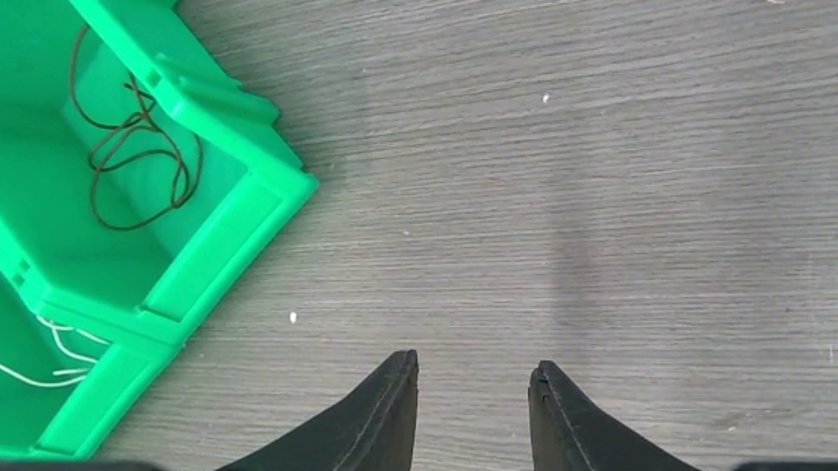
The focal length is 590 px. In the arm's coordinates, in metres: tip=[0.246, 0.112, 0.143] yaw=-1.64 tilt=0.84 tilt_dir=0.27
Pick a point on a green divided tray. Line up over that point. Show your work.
Green divided tray: pixel (138, 291)
Going straight down, the gripper lands at: (574, 315)
Error right in the image: about -0.213 m
Error up in the image: about 0.005 m
Image right, in the arm's axes = (cos(yaw), sin(yaw)) = (cos(-1.64), sin(-1.64)) = (-0.069, -0.998)
Image up, in the arm's axes = (-sin(yaw), cos(yaw)) = (0.998, -0.069)
Move = error right * image right + error up * image up = -0.213 * (-0.069, -0.998) + 0.005 * (0.998, -0.069) = (0.020, 0.212) m
New position = tip + move = (0.246, 0.112) + (0.020, 0.212) = (0.266, 0.324) m
Distance to move = sqrt(0.020^2 + 0.212^2) = 0.213 m
Lined up to begin with (within 0.02 m)? 0.213 >= 0.02, so no
